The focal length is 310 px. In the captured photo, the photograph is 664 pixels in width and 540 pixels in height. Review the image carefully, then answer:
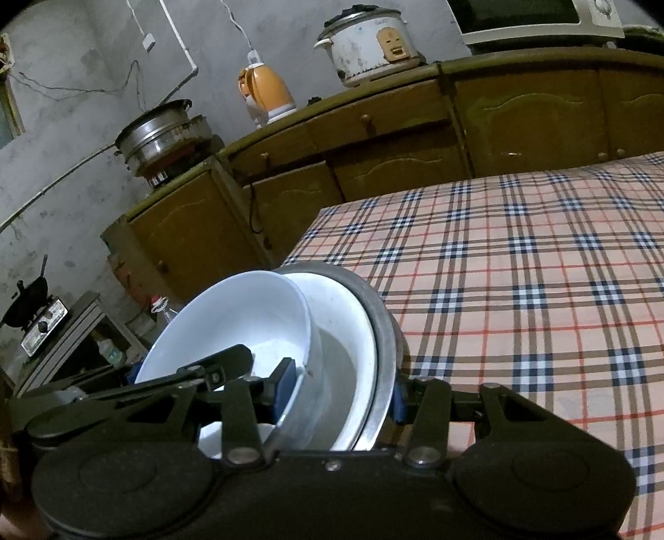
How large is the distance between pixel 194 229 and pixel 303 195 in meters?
0.433

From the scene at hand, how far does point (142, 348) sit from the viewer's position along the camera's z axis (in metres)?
1.253

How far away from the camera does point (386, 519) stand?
0.040 meters

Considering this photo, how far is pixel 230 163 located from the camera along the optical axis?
3.193 feet

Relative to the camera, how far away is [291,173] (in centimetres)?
89.8

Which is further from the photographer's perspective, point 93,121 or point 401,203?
point 93,121

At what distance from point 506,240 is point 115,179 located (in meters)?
2.369

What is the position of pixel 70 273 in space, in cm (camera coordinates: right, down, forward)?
(-174.3, -11.7, 148.4)

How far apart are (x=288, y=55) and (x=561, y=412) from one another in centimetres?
149.9

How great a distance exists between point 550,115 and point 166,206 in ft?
3.939

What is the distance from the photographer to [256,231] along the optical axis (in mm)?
1130

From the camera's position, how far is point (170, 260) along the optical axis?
3.499 feet

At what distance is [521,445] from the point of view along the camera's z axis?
52 mm

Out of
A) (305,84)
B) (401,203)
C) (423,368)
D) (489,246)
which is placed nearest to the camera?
(423,368)

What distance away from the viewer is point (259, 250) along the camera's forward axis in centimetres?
114.4

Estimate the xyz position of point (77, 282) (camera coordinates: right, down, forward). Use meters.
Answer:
(-1.708, -0.062, 1.529)

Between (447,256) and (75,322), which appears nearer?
(447,256)
